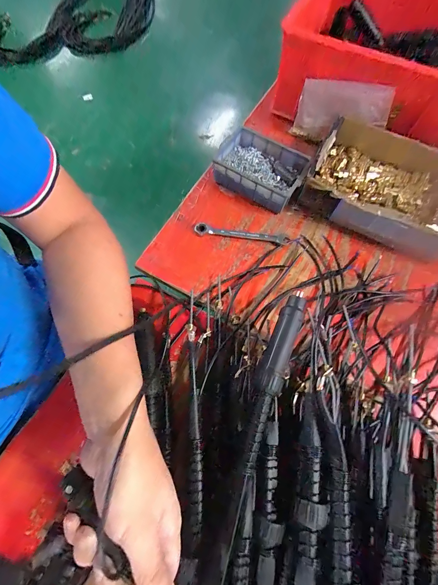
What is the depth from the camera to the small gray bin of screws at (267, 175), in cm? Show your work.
Opposite edges: (219, 146), (299, 186)
True size parallel to the image plane: about 15.4 cm
Size in the image = sqrt((299 - 219)^2 + (186 - 146)^2) = 89 px
Focal length: about 280 px
Distance from the camera = focal length * true size / size in the image = 280 * 15.4 / 89 = 48.4 cm
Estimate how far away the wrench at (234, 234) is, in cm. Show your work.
Opposite edges: (193, 228), (288, 239)
True size parallel to the image plane: about 15.6 cm
Size in the image = sqrt((288 - 193)^2 + (239 - 228)^2) = 96 px
Distance from the camera = focal length * true size / size in the image = 280 * 15.6 / 96 = 45.5 cm
